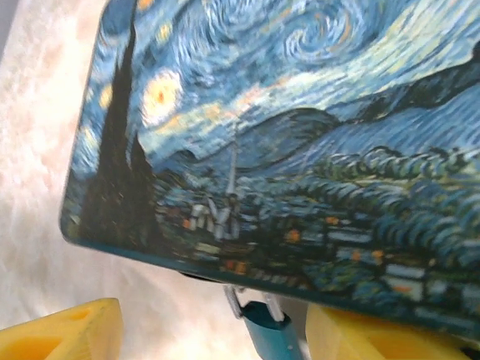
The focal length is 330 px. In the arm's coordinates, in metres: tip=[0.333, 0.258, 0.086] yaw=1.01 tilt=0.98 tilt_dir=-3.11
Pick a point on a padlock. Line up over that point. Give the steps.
Padlock: at (274, 342)
Going straight down, the gripper lands at: (289, 309)
Error right in the image ≈ -0.009 m
Error up in the image ≈ -0.013 m
Image right, in the arm's axes = (cos(yaw), sin(yaw)) = (cos(1.01), sin(1.01)) = (0.532, 0.847)
Image up, in the arm's axes = (-sin(yaw), cos(yaw)) = (-0.847, 0.532)
Move = error right × image right + error up × image up = -0.009 × (0.532, 0.847) + (-0.013) × (-0.847, 0.532) = (0.006, -0.015) m
Goal = tip + move = (0.333, 0.258) + (0.006, -0.015) = (0.339, 0.243) m
Length of the move = √(0.006² + (-0.015)²) = 0.016 m
Lined up before the move (within 0.02 m)? 0.016 < 0.02, so yes
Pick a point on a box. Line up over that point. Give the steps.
Box: at (278, 128)
Going straight down, the gripper lands at: (289, 309)
Error right in the image ≈ 0.026 m (as if seen from straight overhead; perspective puts the point's pixel left of the landing spot)
Error up in the image ≈ 0.048 m
Image right, in the arm's axes = (cos(yaw), sin(yaw)) = (cos(1.01), sin(1.01)) = (0.532, 0.847)
Image up, in the arm's axes = (-sin(yaw), cos(yaw)) = (-0.847, 0.532)
Move = error right × image right + error up × image up = 0.026 × (0.532, 0.847) + 0.048 × (-0.847, 0.532) = (-0.027, 0.048) m
Goal = tip + move = (0.333, 0.258) + (-0.027, 0.048) = (0.306, 0.306) m
Length of the move = √((-0.027)² + 0.048²) = 0.055 m
Lined up before the move (within 0.02 m)? 0.055 ≥ 0.02, so no
